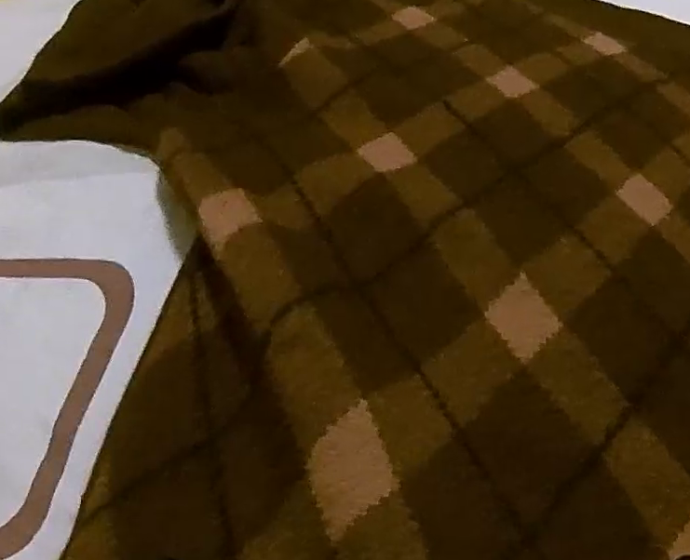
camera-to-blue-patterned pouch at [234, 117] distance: Not in view.
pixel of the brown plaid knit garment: [515, 339]
